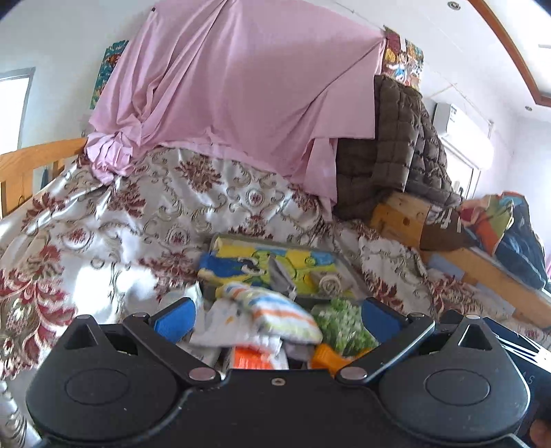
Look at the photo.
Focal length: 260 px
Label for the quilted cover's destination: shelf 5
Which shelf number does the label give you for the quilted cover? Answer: The label says the quilted cover goes on shelf 5.
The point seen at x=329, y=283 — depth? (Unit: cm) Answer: ~52.4 cm
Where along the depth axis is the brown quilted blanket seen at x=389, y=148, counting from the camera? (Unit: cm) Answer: ~85.9 cm
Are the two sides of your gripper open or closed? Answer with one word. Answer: Open
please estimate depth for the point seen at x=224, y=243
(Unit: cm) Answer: ~67.0 cm
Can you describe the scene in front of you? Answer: I see a bright room with pale walls, where a pink sheet and a dark brown quilted cover hang over large upright shapes. Floral fabric is spread below them, with a group of colourful items in the middle, including something white and something green. My dark gripper with blue pads is at the bottom of the view.
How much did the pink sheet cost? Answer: I can't tell the price of the pink sheet from this photo.
